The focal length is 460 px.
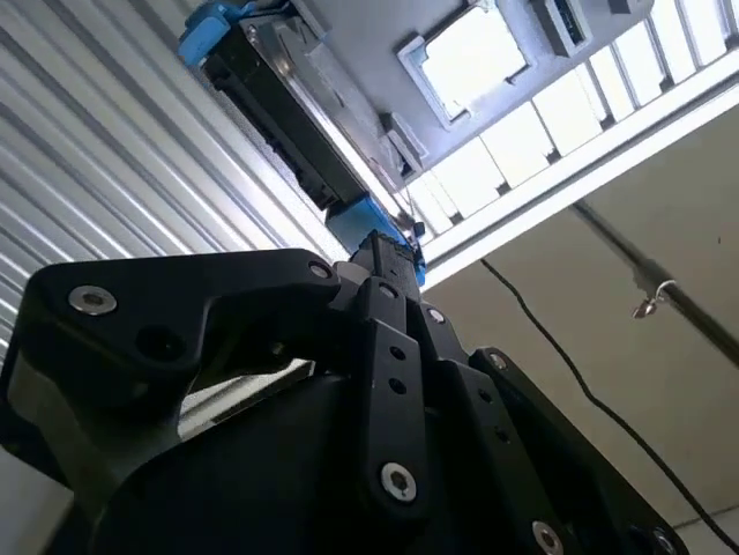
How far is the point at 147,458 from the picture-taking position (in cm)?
6.5

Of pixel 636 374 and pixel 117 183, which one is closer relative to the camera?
pixel 117 183

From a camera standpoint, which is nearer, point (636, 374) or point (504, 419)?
point (504, 419)

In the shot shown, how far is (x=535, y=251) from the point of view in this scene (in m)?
1.164

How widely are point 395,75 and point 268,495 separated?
267mm

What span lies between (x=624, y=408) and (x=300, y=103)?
1.604 meters

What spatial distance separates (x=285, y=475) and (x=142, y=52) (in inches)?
11.91

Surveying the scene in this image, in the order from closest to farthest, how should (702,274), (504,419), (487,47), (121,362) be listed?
1. (121,362)
2. (504,419)
3. (487,47)
4. (702,274)

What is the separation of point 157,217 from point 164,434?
1.014ft

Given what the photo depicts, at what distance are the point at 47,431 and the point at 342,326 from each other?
61 millimetres

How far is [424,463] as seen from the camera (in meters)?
0.070

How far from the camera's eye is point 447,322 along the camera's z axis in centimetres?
12.7

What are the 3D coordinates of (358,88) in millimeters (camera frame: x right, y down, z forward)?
(-6, -116, 284)

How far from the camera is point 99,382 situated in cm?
6.6

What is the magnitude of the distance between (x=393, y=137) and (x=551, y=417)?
8.97 inches

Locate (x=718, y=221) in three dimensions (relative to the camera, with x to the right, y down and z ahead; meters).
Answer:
(0.869, -0.133, 1.120)

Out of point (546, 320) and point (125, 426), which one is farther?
point (546, 320)

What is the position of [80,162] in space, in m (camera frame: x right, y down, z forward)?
(-0.203, -0.080, 0.320)

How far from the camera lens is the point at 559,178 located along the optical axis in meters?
0.326

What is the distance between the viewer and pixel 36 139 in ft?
1.022

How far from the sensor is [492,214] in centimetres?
34.0

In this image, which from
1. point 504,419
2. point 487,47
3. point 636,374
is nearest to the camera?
point 504,419

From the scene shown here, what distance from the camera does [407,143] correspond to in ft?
0.970
